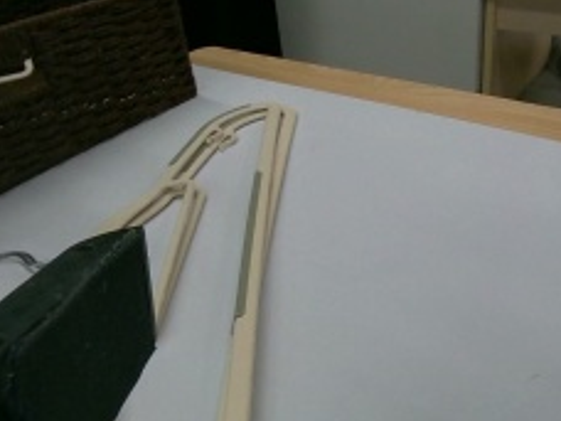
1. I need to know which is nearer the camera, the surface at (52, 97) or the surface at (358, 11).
I'd say the surface at (52, 97).
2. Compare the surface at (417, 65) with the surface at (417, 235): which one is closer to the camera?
The surface at (417, 235) is closer to the camera.
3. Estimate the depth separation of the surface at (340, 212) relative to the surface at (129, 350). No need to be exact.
Looks like 28cm.
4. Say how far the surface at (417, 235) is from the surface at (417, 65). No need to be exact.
Straight line: 136cm.
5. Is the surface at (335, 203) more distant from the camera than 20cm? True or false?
true
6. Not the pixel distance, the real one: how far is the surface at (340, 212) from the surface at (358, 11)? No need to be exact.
Roughly 137cm.
